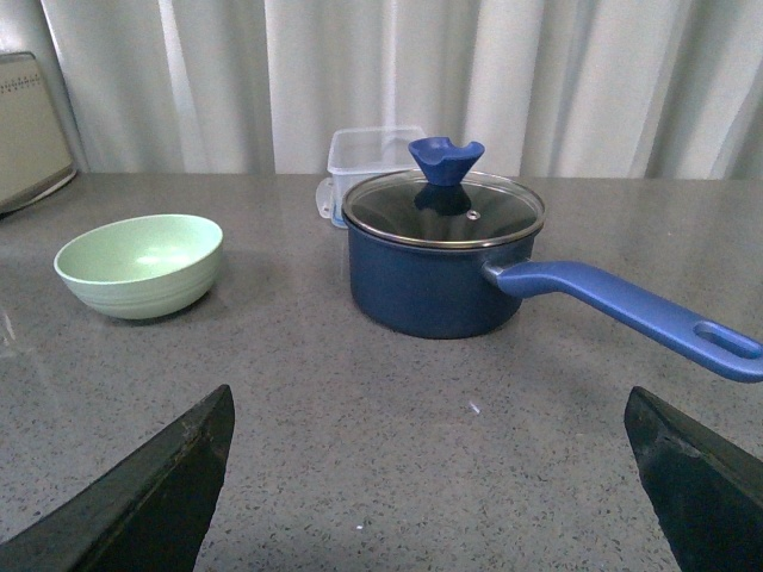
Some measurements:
Q: From the wrist camera view, how far is the pale mint-green matte bowl at (136, 268) from the fingertips?
A: The gap is 442 mm.
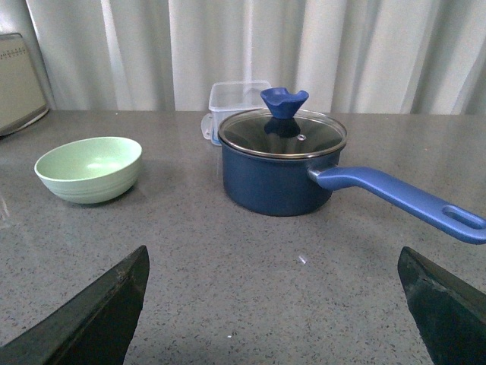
Q: From the wrist camera view, how far is the pale mint-green matte bowl at (86, 171) from the fingertips?
A: The gap is 442 mm.
